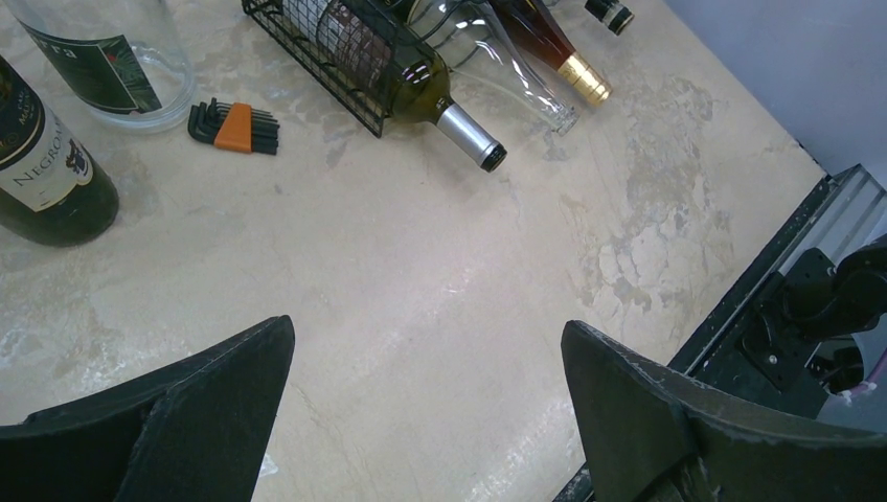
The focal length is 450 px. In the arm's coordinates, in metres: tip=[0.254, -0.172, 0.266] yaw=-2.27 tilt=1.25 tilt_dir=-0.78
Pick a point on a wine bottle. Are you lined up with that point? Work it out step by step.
Wine bottle: pixel (386, 60)
Where the gripper would land if lowered straight down: (368, 397)
Error right in the picture ≈ -0.012 m (measured in the arm's xy plane; from this camera angle, the point appears right of the landing spot)
Error up in the picture ≈ 0.283 m
Picture right, in the arm's axes = (cos(yaw), sin(yaw)) = (cos(-2.27), sin(-2.27)) = (-0.644, -0.765)
Picture up, in the arm's axes = (-sin(yaw), cos(yaw)) = (0.765, -0.644)
Move = error right · picture right + error up · picture up = -0.012 · (-0.644, -0.765) + 0.283 · (0.765, -0.644) = (0.224, -0.173) m
Target = tip + move = (0.254, -0.172) + (0.224, -0.173) = (0.478, -0.345) m
Distance to move = √(0.224² + (-0.173)²) = 0.283 m
Lined up (within 0.02 m)? 0.283 ≥ 0.02, so no
